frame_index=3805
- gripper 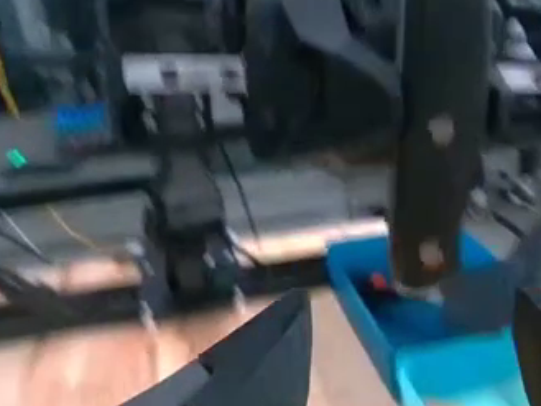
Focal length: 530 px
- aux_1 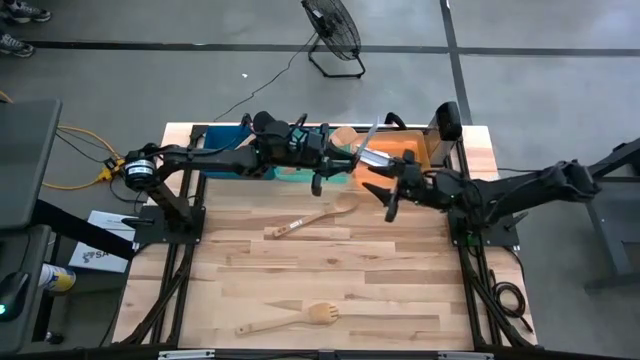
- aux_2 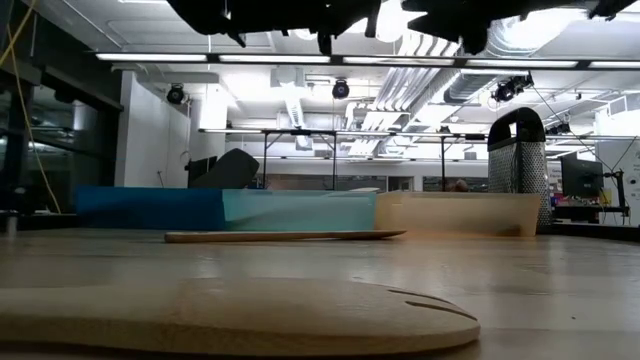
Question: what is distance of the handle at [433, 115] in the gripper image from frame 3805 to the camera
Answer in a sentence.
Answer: The handle at [433, 115] in the gripper image from frame 3805 is at a depth of 12.2 cm.

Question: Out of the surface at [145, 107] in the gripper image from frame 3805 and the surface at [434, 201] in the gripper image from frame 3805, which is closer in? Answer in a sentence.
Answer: Between the surface at [145, 107] in the gripper image from frame 3805 and the surface at [434, 201] in the gripper image from frame 3805, the lens is nearest to the surface at [434, 201] in the gripper image from frame 3805.

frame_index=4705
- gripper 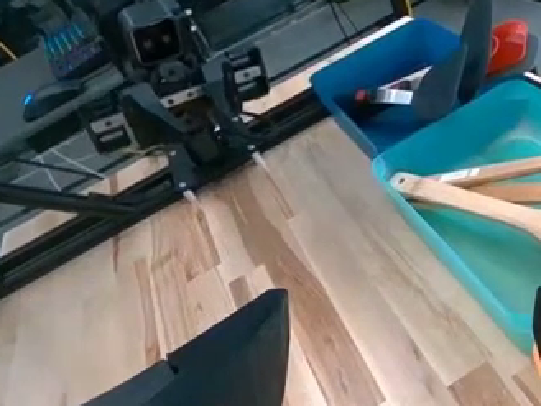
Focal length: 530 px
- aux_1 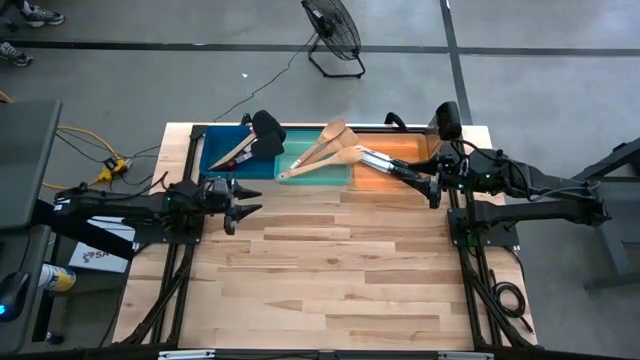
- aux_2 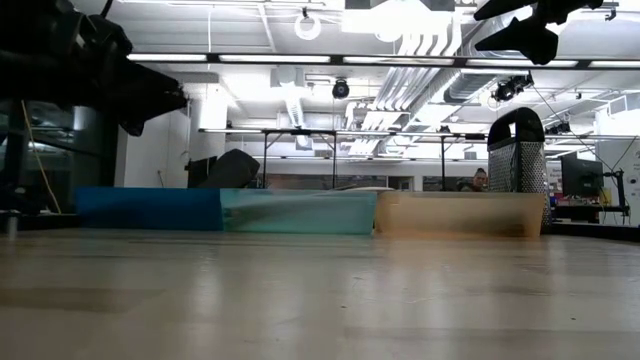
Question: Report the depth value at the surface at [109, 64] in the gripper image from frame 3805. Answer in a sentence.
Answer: The depth of the surface at [109, 64] in the gripper image from frame 3805 is 19.2 cm.

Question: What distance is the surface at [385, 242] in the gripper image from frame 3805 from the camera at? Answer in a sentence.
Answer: The picture puts the surface at [385, 242] in the gripper image from frame 3805 at a depth of 68.2 cm.

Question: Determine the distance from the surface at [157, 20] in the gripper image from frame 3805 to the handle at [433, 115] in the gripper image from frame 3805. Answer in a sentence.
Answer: Measured in 3D, the distance from the surface at [157, 20] in the gripper image from frame 3805 to the handle at [433, 115] in the gripper image from frame 3805 is 11.4 cm.

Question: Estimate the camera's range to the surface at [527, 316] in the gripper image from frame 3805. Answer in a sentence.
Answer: The estimated depth of the surface at [527, 316] in the gripper image from frame 3805 from the camera is 9.0 cm.

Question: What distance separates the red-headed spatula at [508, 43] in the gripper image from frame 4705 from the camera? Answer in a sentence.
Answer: Looking through the camera, the red-headed spatula at [508, 43] in the gripper image from frame 4705 is about 53.0 cm away.

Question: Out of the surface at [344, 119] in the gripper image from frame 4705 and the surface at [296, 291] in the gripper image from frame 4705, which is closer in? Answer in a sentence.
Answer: Between the surface at [296, 291] in the gripper image from frame 4705 and the surface at [344, 119] in the gripper image from frame 4705, the nearer to the camera turns out to be the surface at [296, 291] in the gripper image from frame 4705.

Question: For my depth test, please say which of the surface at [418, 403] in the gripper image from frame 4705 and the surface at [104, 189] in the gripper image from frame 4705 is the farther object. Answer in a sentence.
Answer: Between the surface at [418, 403] in the gripper image from frame 4705 and the surface at [104, 189] in the gripper image from frame 4705, the greater distance from the camera belongs to the surface at [104, 189] in the gripper image from frame 4705.

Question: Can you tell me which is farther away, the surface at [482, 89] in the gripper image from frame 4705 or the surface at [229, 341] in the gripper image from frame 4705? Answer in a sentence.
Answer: Of the surface at [482, 89] in the gripper image from frame 4705 and the surface at [229, 341] in the gripper image from frame 4705, the more remote from the camera is the surface at [482, 89] in the gripper image from frame 4705.

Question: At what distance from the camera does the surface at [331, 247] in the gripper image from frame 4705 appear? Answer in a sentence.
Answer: Relative to the camera, the surface at [331, 247] in the gripper image from frame 4705 sits at a depth of 56.4 cm.

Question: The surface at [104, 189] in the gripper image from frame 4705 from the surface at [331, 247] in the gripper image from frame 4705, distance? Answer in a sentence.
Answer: In the real scene, the surface at [104, 189] in the gripper image from frame 4705 and the surface at [331, 247] in the gripper image from frame 4705 are separated by 46.0 cm, point to point.

